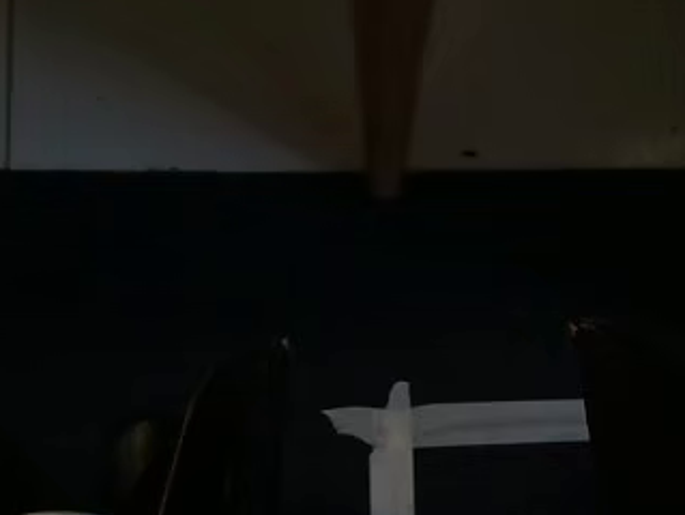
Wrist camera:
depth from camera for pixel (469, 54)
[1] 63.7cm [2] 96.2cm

[1]

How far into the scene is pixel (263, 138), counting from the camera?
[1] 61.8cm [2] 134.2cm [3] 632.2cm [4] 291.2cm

[1]

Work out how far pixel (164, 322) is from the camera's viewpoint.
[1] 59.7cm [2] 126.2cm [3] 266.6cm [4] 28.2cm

[1]

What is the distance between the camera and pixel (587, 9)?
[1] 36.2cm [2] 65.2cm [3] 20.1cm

[2]

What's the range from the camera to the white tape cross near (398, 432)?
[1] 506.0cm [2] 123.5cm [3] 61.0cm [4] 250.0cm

[3]

